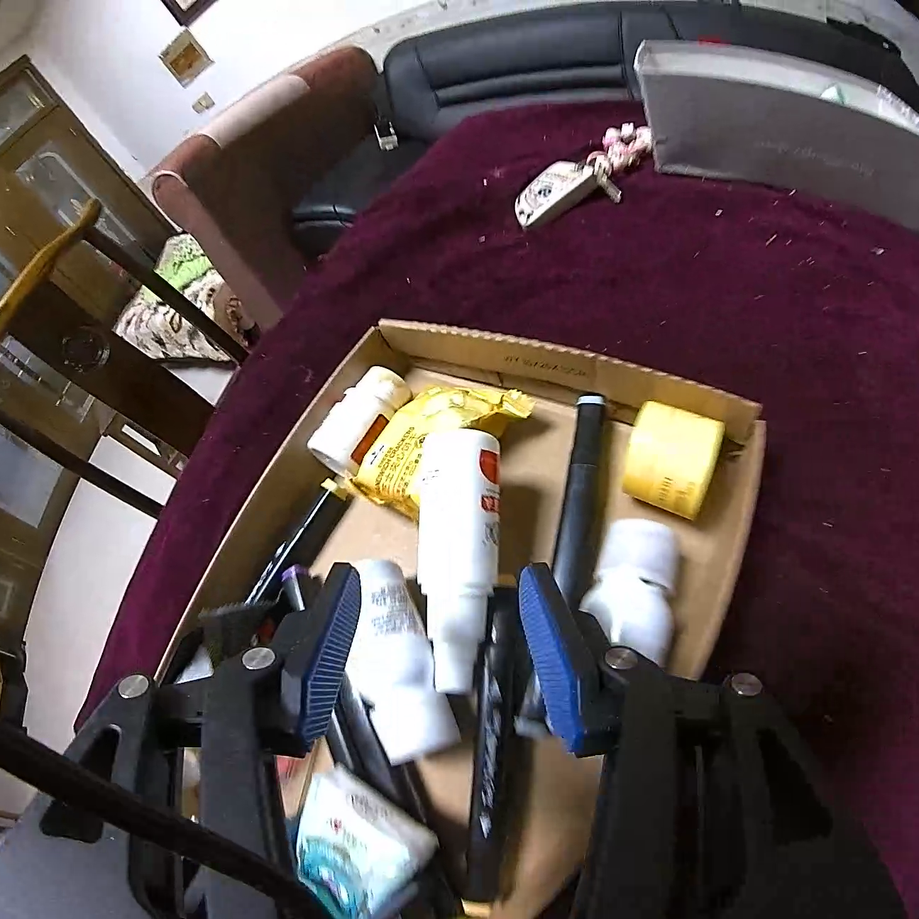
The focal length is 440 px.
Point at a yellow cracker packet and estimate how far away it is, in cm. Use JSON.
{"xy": [386, 478], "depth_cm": 19.1}
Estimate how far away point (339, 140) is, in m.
1.140
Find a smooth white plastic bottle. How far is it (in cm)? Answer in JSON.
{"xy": [457, 571], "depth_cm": 15.5}
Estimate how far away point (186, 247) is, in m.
1.782
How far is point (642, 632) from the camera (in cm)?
12.2
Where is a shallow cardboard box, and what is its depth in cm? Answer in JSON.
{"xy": [556, 805], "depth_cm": 12.6}
